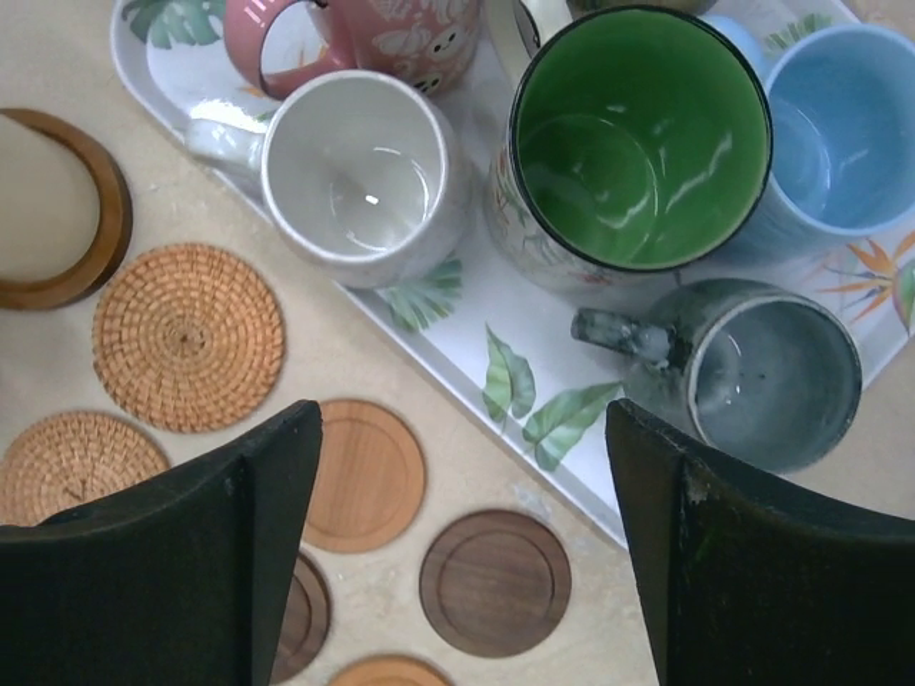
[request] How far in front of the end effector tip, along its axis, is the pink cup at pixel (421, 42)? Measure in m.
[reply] Counting only the direction the gripper points, the pink cup at pixel (421, 42) is ahead of the jaw tips by 0.177 meters.
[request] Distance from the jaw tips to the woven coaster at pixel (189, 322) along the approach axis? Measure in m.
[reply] The fingertips would draw even with the woven coaster at pixel (189, 322) after a forward move of 0.129 meters.
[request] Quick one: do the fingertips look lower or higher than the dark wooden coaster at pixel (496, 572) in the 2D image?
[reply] In the 2D image, the fingertips appear higher than the dark wooden coaster at pixel (496, 572).
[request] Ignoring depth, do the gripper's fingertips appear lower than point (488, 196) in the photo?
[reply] Yes.
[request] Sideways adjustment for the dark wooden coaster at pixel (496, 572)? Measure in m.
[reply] Laterally, the dark wooden coaster at pixel (496, 572) lies away from the gripper tips by 0.019 meters to the right.
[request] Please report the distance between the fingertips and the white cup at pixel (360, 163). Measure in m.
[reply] Measured at the fingertips, my distance to the white cup at pixel (360, 163) is 0.205 meters.
